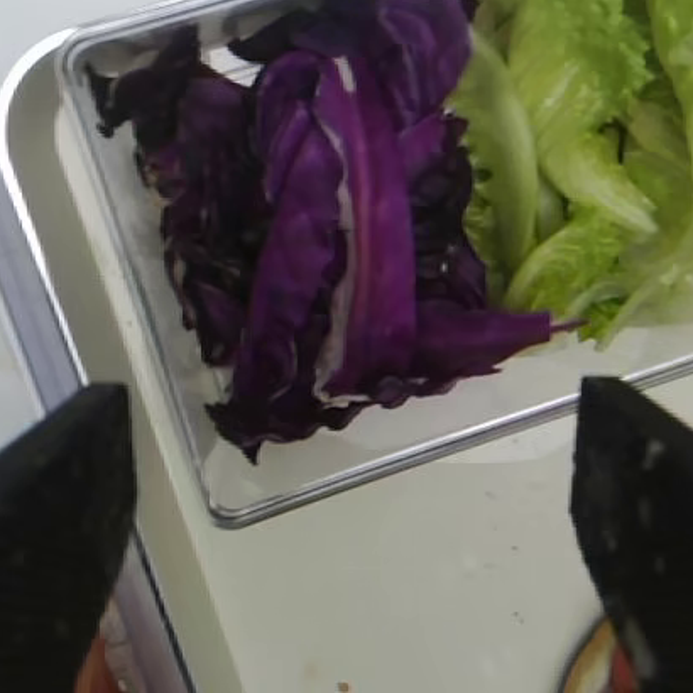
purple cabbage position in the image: (333, 220)
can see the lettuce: Yes.
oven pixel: No oven in view.
